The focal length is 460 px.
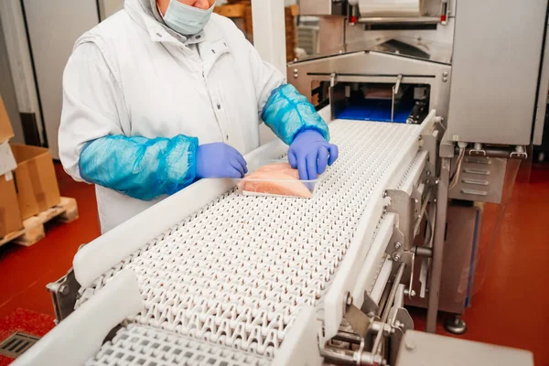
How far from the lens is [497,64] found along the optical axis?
58.3 inches

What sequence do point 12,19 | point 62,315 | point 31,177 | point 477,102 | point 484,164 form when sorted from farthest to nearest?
point 12,19 → point 31,177 → point 484,164 → point 477,102 → point 62,315

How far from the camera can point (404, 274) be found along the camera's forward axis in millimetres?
1286

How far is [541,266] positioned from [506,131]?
1.60 m

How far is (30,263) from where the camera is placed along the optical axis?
294 centimetres

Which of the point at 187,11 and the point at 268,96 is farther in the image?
the point at 268,96

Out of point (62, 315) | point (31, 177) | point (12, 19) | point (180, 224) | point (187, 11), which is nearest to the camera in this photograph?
point (62, 315)

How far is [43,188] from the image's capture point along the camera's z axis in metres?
3.25

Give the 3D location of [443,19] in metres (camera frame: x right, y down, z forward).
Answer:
(0.87, -0.84, 2.38)

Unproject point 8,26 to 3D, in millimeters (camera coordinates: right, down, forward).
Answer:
(-2395, -1406, 4164)

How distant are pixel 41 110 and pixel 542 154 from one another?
481cm

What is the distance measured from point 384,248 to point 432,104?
1.23 metres

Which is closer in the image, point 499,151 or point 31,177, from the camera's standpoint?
point 499,151

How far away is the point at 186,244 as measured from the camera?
0.93 meters

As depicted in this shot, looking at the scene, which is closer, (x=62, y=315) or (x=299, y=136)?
(x=62, y=315)

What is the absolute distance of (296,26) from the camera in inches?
223

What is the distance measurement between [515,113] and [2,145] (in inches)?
112

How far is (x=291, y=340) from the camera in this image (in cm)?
60

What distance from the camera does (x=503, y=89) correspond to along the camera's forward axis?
4.90 ft

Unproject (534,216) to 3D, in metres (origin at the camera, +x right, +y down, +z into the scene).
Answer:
(1.92, 0.25, 3.40)

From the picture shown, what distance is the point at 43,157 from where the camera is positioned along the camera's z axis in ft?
10.6

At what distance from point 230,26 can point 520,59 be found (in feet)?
3.12

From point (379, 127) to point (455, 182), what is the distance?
401 mm
